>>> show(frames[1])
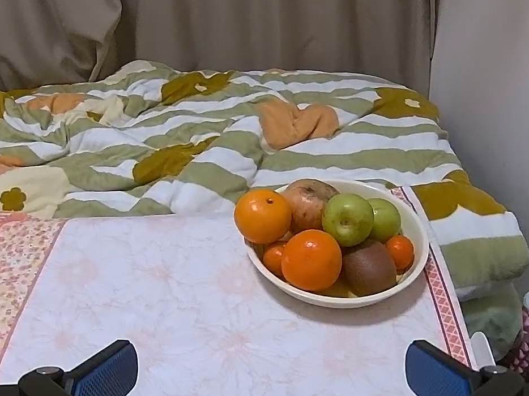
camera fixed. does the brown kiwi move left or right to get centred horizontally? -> left
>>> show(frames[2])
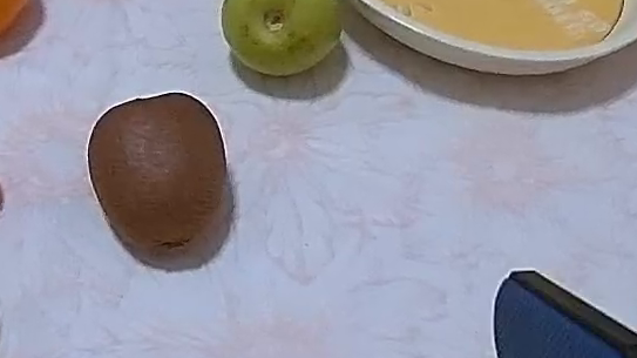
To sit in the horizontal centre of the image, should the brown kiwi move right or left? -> right
